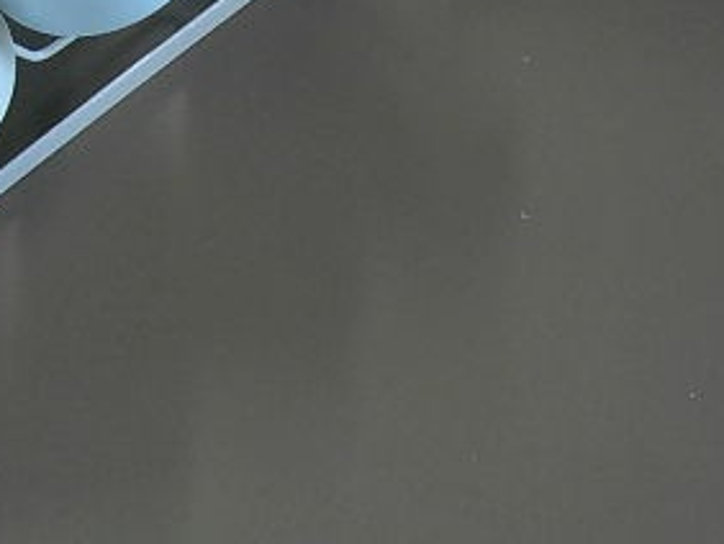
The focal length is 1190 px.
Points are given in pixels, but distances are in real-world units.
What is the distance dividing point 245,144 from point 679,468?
0.576ft

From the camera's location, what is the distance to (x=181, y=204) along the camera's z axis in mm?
403

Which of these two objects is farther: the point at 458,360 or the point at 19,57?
the point at 19,57

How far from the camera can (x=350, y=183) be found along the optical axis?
0.395m

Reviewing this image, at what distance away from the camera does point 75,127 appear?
40.5 cm

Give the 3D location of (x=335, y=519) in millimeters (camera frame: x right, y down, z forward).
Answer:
(-9, 80, 387)

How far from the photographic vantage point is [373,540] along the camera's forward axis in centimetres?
38.5

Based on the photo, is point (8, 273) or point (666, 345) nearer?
point (666, 345)

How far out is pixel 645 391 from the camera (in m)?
0.377

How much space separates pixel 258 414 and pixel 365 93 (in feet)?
0.367

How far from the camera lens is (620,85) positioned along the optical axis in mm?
385

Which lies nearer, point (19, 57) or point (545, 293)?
point (545, 293)

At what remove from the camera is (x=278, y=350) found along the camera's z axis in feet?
1.292

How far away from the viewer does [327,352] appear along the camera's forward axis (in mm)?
391

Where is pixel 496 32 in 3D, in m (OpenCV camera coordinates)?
(0.044, -0.079, 0.392)

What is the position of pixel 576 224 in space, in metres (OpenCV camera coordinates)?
(0.069, -0.015, 0.384)

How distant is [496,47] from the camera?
1.286 ft

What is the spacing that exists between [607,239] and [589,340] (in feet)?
0.107

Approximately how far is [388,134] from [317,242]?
43 mm

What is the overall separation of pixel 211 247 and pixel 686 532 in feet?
0.584

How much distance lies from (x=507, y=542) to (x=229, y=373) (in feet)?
0.345
